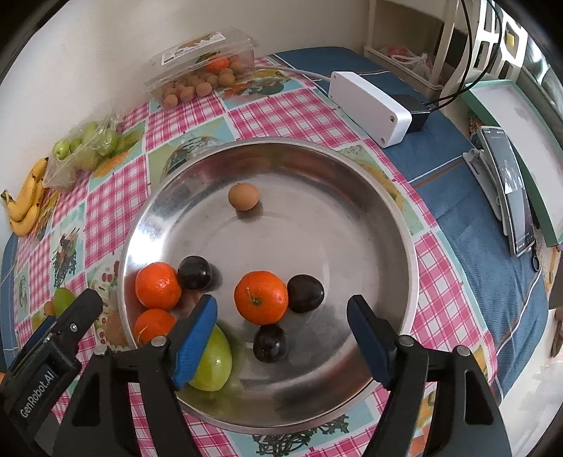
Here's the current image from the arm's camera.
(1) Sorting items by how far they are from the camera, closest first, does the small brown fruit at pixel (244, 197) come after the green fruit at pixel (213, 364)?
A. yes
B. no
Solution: A
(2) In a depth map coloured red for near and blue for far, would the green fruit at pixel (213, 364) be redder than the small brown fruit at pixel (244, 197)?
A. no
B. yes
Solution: B
